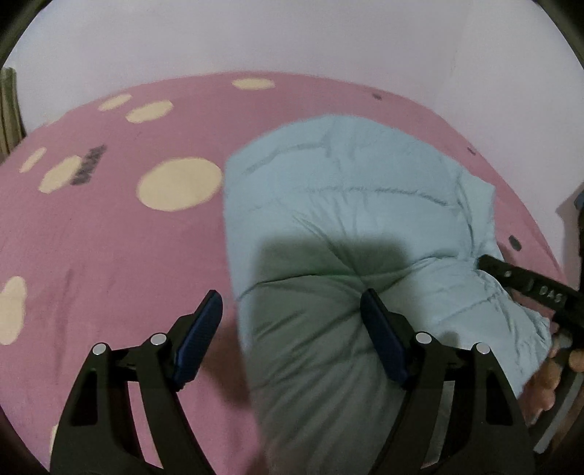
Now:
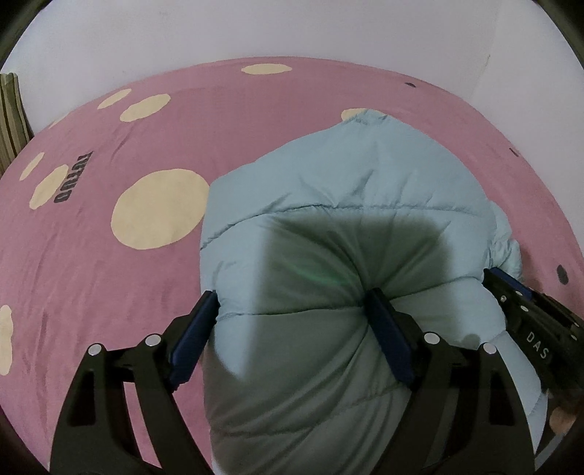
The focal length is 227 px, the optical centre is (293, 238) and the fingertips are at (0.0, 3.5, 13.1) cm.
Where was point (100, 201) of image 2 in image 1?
[121, 183]
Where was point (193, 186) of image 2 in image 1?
[206, 169]
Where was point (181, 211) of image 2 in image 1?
[198, 187]
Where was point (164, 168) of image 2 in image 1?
[178, 157]
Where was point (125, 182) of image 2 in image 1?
[143, 168]
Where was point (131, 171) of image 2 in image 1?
[148, 160]
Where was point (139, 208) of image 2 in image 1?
[162, 187]
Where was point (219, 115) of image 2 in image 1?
[219, 119]
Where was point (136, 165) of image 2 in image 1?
[151, 155]
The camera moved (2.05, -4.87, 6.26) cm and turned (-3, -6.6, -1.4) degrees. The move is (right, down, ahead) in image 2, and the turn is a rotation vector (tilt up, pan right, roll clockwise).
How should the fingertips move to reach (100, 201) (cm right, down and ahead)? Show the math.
Same point in image 1: (121, 183)
Lens distortion: too large to triangulate
Depth by eye ≈ 17.9 cm
Right of the camera ≈ -21.2 cm
Down from the camera ≈ -4.1 cm
Offset = (right, down, depth) - fingertips = (-21.2, -4.1, 17.9) - (0.0, 3.5, 13.1) = (-21.2, -7.6, 4.8) cm
If I closed now, would that point be between the fingertips? no
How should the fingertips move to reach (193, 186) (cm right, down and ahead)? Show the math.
Same point in image 1: (206, 169)
Lens distortion: small
With the camera's turn undone = (206, 169) rotated by (3, 6.6, 1.4) degrees = (235, 157)
Parallax in x = 235 - 193 = 42 px
Pixels from centre = 235 - 293 = -58 px
Depth = (focal length * move right - pixels from centre * move ahead) / parallax = (227 * 2.05 - (-58) * 6.26) / 42 = (465.35 - (-363.08)) / 42 = 828.43 / 42 = 19.7 cm
Right of the camera ≈ -9.5 cm
Down from the camera ≈ -5.0 cm
Offset = (right, down, depth) - fingertips = (-9.5, -5.0, 19.7) - (0.0, 3.5, 13.1) = (-9.5, -8.5, 6.6) cm
If I closed now, would that point be between the fingertips? no
